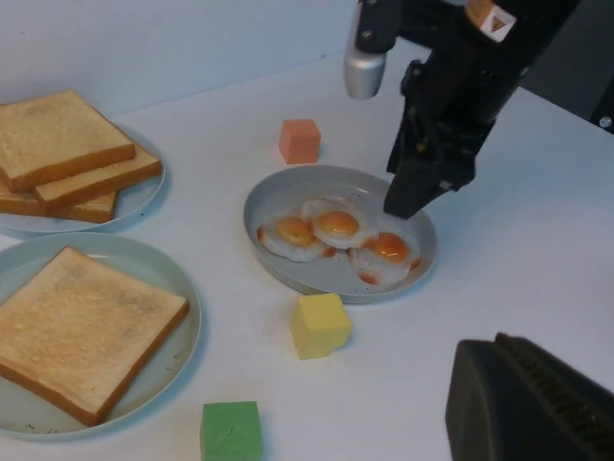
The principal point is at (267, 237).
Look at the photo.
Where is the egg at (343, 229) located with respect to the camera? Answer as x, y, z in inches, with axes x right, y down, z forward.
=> (2.7, -0.3, 21.2)
